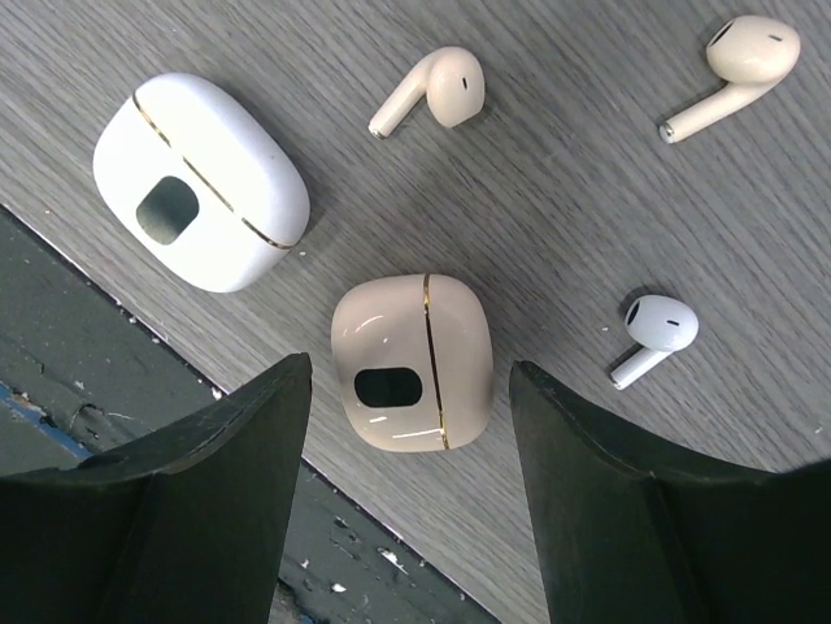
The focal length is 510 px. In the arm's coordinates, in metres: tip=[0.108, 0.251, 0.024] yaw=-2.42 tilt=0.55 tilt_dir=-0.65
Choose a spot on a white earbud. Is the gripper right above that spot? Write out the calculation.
White earbud: pixel (448, 74)
Going straight down, the gripper lands at: (407, 372)
Offset right in the picture ≈ 0.010 m
Offset up in the picture ≈ 0.079 m
Picture right, in the arm's axes = (cos(yaw), sin(yaw)) = (cos(-2.42), sin(-2.42)) = (-0.751, -0.661)
Picture up, in the arm's axes = (-sin(yaw), cos(yaw)) = (0.661, -0.751)
Move = offset right × picture right + offset up × picture up = 0.010 × (-0.751, -0.661) + 0.079 × (0.661, -0.751) = (0.045, -0.066) m
Goal = tip + move = (0.108, 0.251) + (0.045, -0.066) = (0.153, 0.185) m
Distance to move = √(0.045² + (-0.066)²) = 0.080 m
Lined up (within 0.02 m)? 0.080 ≥ 0.02, so no
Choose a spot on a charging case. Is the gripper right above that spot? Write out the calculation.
Charging case: pixel (191, 174)
Going straight down, the gripper lands at: (407, 372)
Offset right in the picture ≈ -0.050 m
Offset up in the picture ≈ 0.056 m
Picture right, in the arm's axes = (cos(yaw), sin(yaw)) = (cos(-2.42), sin(-2.42)) = (-0.751, -0.661)
Picture up, in the arm's axes = (-sin(yaw), cos(yaw)) = (0.661, -0.751)
Move = offset right × picture right + offset up × picture up = -0.050 × (-0.751, -0.661) + 0.056 × (0.661, -0.751) = (0.075, -0.009) m
Goal = tip + move = (0.108, 0.251) + (0.075, -0.009) = (0.183, 0.242) m
Distance to move = √(0.075² + (-0.009)²) = 0.076 m
Lined up (within 0.02 m)? 0.076 ≥ 0.02, so no
